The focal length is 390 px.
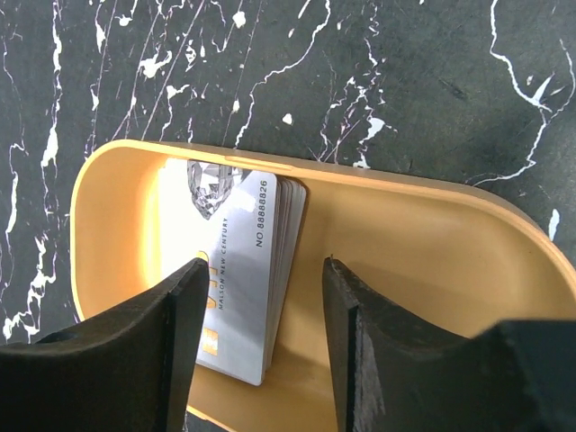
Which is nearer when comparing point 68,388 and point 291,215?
point 68,388

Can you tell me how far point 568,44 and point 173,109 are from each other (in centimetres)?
15.8

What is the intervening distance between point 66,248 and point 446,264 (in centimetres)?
23.0

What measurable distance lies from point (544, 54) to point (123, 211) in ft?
0.573

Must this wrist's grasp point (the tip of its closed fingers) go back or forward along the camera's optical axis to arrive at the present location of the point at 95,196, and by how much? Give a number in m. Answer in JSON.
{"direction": "forward", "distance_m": 0.021}

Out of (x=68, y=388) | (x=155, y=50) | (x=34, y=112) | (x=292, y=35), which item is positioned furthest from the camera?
(x=34, y=112)

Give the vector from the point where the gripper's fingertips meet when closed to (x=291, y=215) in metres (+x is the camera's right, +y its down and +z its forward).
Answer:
(0.011, -0.019, 0.003)

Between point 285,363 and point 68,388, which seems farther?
point 285,363

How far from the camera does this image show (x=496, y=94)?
4.98 inches

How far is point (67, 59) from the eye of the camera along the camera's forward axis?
0.223 m

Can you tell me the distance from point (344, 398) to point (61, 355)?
70 mm

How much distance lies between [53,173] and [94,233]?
0.098m

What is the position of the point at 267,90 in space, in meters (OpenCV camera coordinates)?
(-0.009, -0.053, 0.165)

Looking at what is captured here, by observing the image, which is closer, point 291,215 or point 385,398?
point 385,398

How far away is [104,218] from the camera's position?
177 mm

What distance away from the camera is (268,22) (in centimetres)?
16.1

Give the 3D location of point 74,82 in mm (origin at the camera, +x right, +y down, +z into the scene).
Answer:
(-123, -77, 223)

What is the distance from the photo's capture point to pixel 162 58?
190mm

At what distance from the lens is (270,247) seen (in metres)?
0.145

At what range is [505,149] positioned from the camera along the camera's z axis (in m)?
0.127

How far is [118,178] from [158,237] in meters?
0.036

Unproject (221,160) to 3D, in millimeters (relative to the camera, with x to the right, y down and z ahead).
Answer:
(-22, -18, 128)

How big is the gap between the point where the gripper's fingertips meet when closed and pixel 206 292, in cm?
2.3

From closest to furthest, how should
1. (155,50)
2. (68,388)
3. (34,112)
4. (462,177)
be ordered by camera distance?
1. (68,388)
2. (462,177)
3. (155,50)
4. (34,112)

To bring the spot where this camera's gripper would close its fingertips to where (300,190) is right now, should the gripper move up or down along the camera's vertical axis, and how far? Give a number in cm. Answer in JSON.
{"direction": "up", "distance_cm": 2.9}

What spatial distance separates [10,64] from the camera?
25.0cm

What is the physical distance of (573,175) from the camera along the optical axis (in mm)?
120
